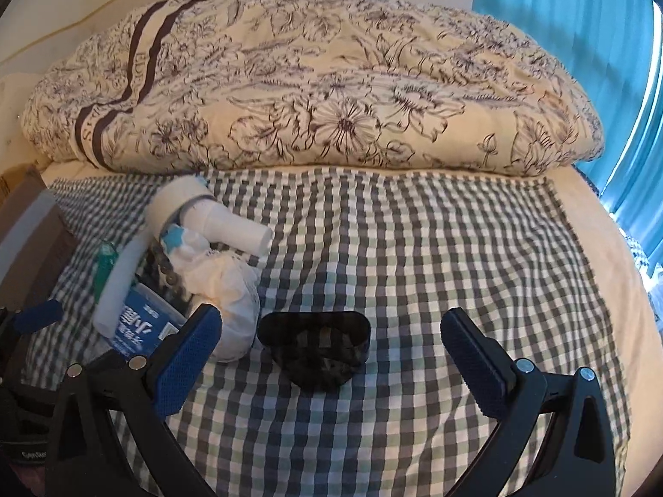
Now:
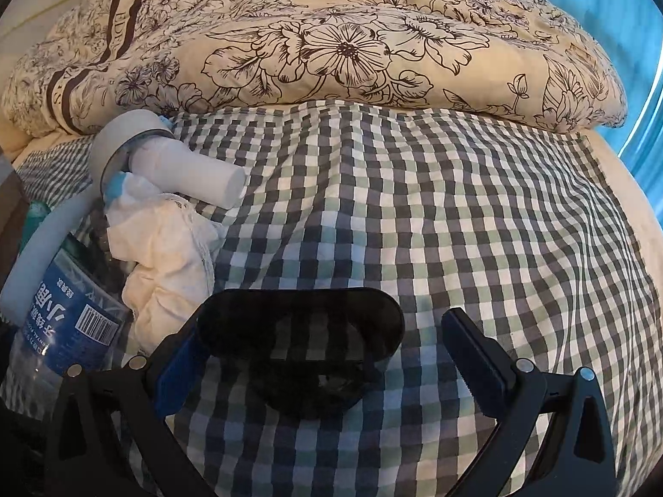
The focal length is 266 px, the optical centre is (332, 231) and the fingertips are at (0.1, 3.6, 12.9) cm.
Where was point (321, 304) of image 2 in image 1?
[327, 321]
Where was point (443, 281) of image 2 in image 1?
[407, 308]
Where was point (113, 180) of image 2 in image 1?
[170, 231]
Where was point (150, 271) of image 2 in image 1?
[212, 300]
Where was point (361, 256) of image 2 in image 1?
[352, 292]
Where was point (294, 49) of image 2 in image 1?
[304, 123]
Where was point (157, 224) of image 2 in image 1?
[218, 270]
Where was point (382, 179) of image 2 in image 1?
[369, 238]
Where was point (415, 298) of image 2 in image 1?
[387, 319]
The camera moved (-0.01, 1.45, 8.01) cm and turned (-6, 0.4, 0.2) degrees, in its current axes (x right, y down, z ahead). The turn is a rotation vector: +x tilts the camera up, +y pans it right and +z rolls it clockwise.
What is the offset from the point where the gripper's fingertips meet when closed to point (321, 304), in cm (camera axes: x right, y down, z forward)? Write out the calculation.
Match in image 1: (327, 321)
Lens distortion: too large to triangulate
Depth by eye ≈ 11.1 cm
Right of the camera = (x - centre x) · depth / focal length = (321 - 332) · 11.1 / 266 = -0.5 cm
Down from the camera = (y - centre y) · depth / focal length = (304 - 231) · 11.1 / 266 = 3.0 cm
Offset = (right, down, depth) - fingertips = (-0.5, 3.0, 11.1) - (0.1, 3.6, 12.9) = (-0.6, -0.6, -1.8) cm
Between the fingers? yes
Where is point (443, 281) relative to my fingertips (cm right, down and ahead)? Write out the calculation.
Match in image 1: (407, 308)
Lens distortion: small
With the camera's turn undone = (407, 308) rotated by (6, -0.4, -0.2) degrees = (403, 278)
Shift in x = 403 - 443 = -40 px
Pixels from centre = 403 - 332 = 71 px
Depth = (focal length · move right - pixels from centre · move ahead) / shift = (266 · (-0.01) - 71 · 8.01) / (-40) = (-2.66 - 568.71) / (-40) = -571.37 / (-40) = 14.3 cm
Right of the camera ≈ 6.5 cm
Down from the camera ≈ 3.0 cm
Offset = (right, down, depth) - fingertips = (6.5, 3.0, 14.3) - (0.1, 3.6, 12.9) = (6.4, -0.6, 1.4) cm
Between the fingers? no
